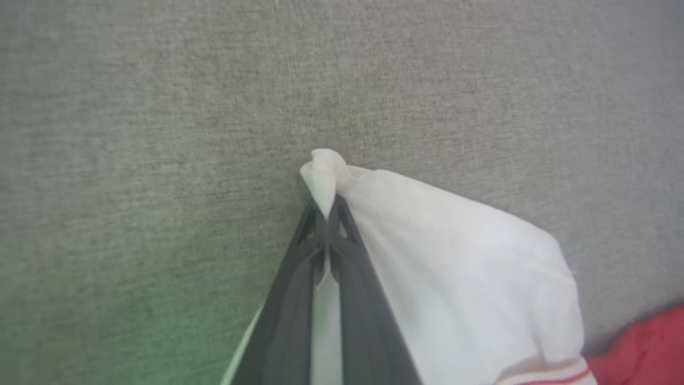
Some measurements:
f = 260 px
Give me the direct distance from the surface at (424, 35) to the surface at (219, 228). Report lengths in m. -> 0.113
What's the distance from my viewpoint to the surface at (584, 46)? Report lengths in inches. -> 5.4
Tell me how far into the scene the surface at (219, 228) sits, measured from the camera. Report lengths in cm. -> 8.9
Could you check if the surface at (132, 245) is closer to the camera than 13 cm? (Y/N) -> Y
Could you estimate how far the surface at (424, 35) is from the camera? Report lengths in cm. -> 11.2
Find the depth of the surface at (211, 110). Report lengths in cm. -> 9.0
